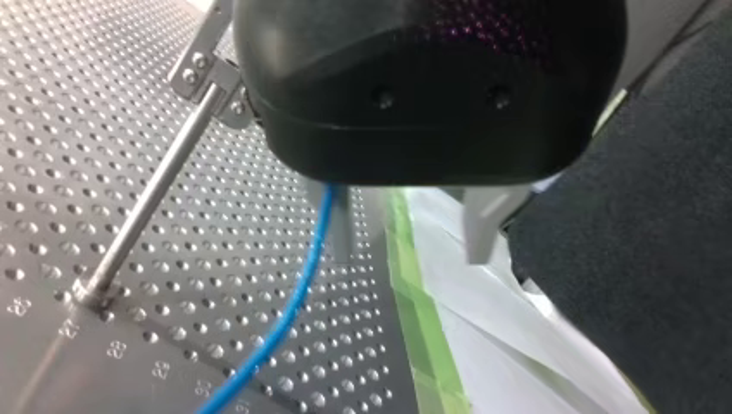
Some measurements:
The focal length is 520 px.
The z-distance from the camera to the post at [151, 194] is 21.2 cm.
The spot at pixel [118, 375] sits 21.1 cm from the camera.
The nearer to the camera, of the spot at pixel [603, 325] and the spot at pixel [49, 100], is the spot at pixel [49, 100].
